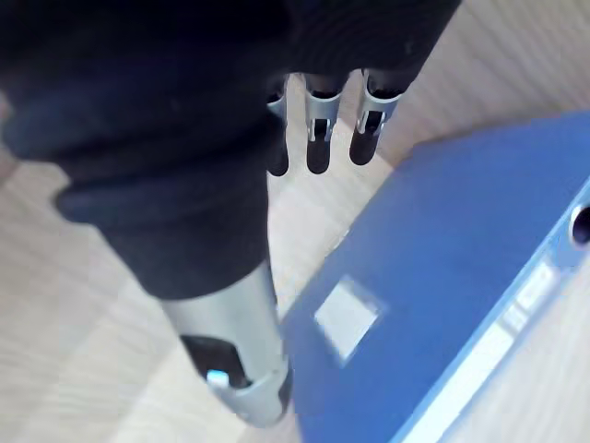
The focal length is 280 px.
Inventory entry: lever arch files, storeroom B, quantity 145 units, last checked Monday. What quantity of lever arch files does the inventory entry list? The entry lists 145 units.
I want to know how far the spot at 134,302 is from the camera. Report lengths in inches. around 12.2 in
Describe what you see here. I see my black and silver robotic fingers above a light wood-grain surface, with a blue binder that has white labels and a round hole in its spine lying on the right.
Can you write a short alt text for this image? A robotic hand with black and silver fingers reaches over a blue binder on a pale wood-grain surface.
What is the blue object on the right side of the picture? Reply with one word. Binder
